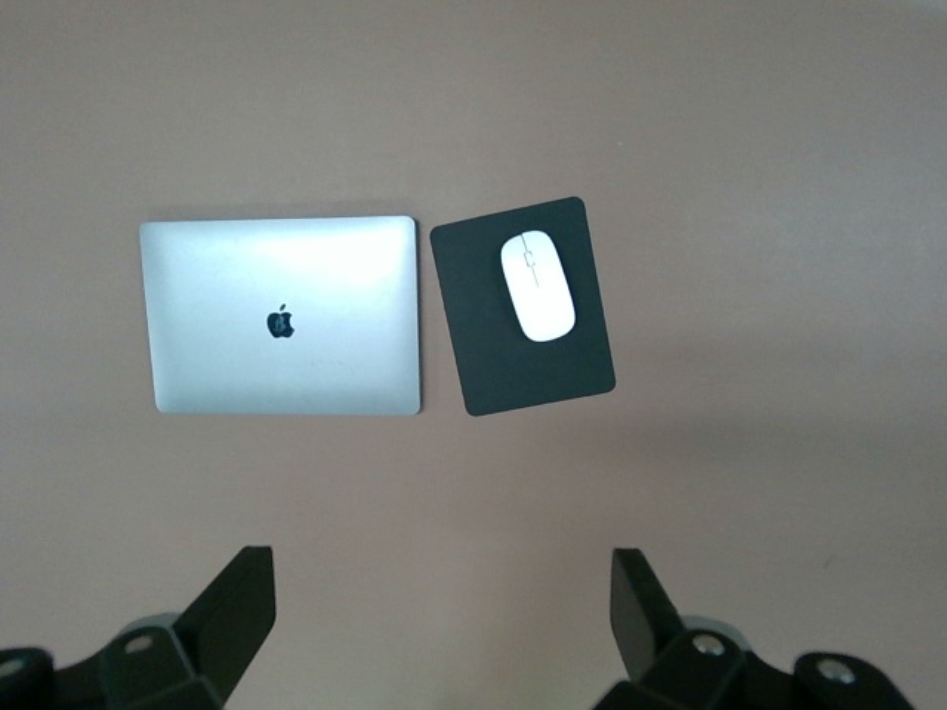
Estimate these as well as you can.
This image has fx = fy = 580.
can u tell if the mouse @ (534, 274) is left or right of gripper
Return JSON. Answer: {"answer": "right"}
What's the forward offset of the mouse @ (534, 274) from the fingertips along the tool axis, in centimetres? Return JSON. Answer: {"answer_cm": 43.0}
